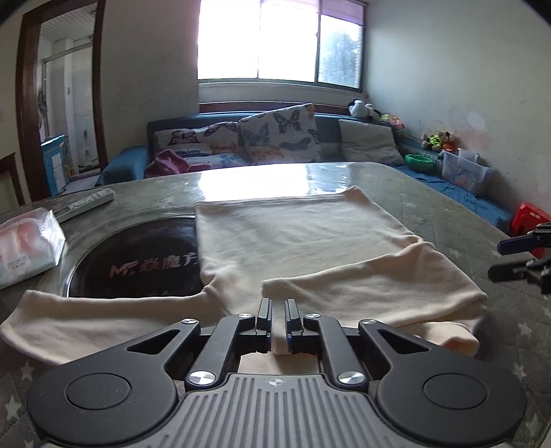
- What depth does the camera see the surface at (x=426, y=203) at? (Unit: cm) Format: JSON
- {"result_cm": 47.2}
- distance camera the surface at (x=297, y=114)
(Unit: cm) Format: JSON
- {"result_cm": 183.6}
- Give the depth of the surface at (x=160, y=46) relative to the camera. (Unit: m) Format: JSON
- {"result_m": 1.362}
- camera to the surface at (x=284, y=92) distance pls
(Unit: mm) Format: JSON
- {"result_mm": 2485}
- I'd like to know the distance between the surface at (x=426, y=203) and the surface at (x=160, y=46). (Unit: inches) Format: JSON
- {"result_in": 80.8}
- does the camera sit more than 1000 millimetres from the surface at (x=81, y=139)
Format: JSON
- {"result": true}
